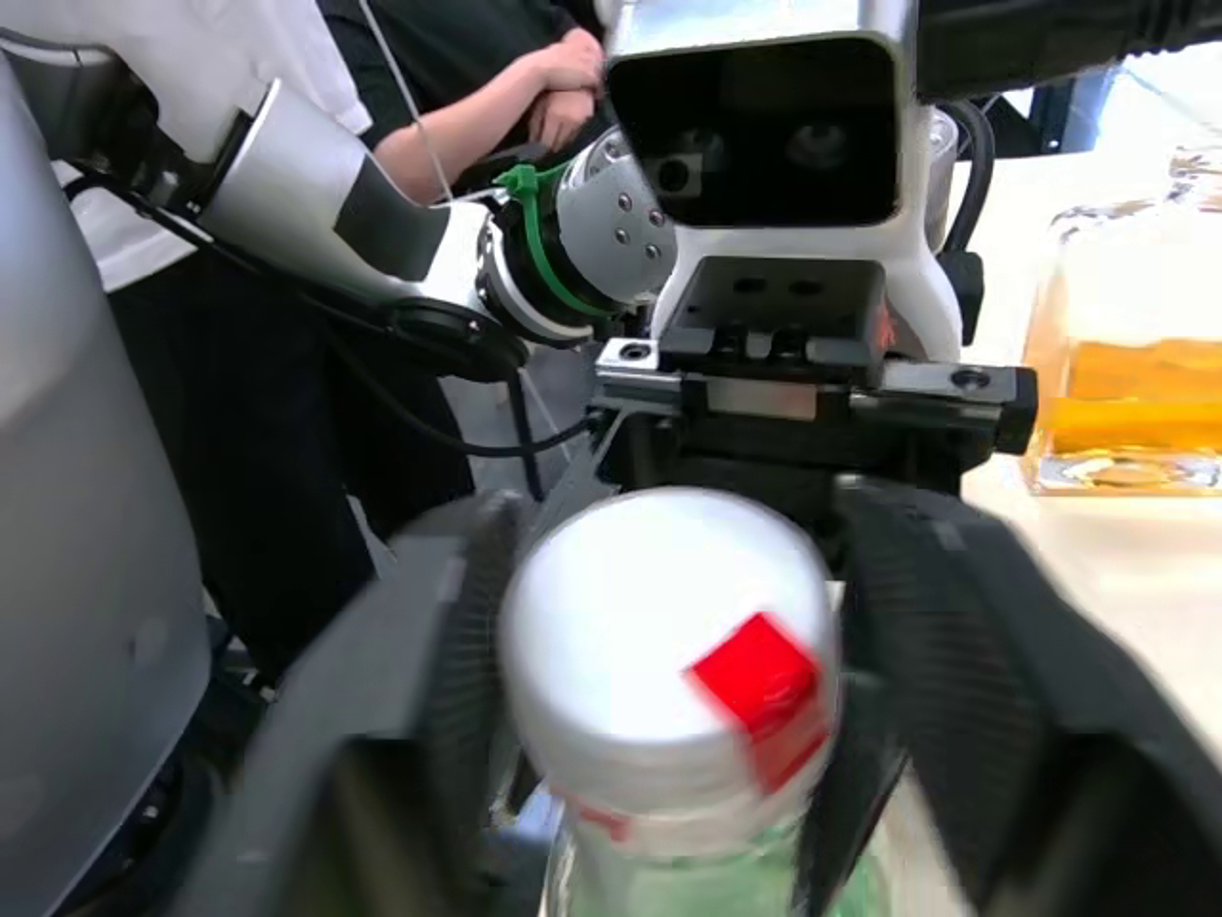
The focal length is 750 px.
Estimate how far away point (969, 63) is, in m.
0.117
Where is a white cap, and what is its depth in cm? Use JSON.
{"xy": [673, 658], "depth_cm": 7.8}
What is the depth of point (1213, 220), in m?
0.267
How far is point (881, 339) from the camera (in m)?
0.126
